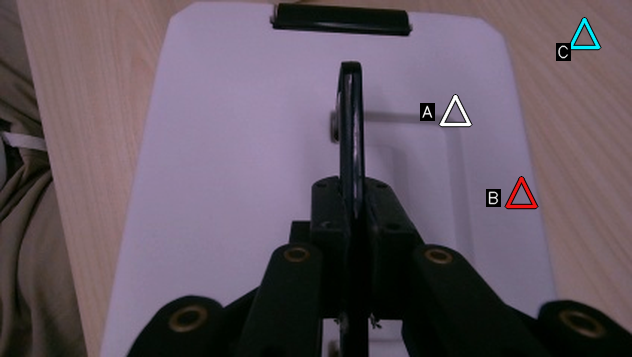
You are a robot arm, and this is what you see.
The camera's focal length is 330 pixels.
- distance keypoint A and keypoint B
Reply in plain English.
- I'd say 51 mm.
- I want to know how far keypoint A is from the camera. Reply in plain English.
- Its depth is about 167 mm.
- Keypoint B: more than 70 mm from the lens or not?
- Yes
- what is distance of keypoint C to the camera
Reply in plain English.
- Close to 195 mm.
